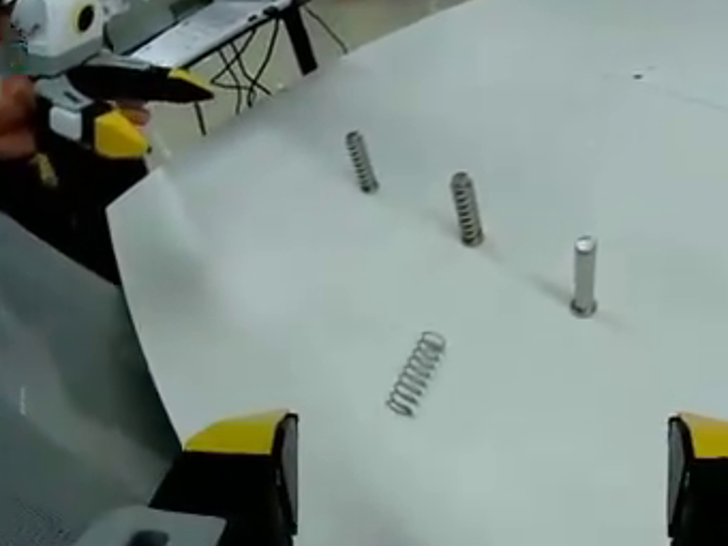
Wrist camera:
Next, the distance between the loose spring located at (416,373) and pixel (311,420). -> approx. 7.2 centimeters
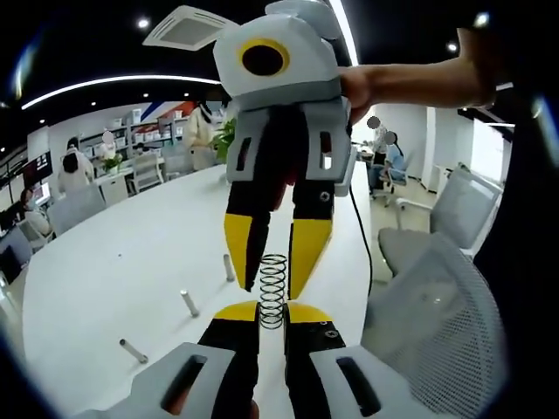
Next, the distance between pixel (396,124) and pixel (418,159). -> approx. 114.6 centimeters
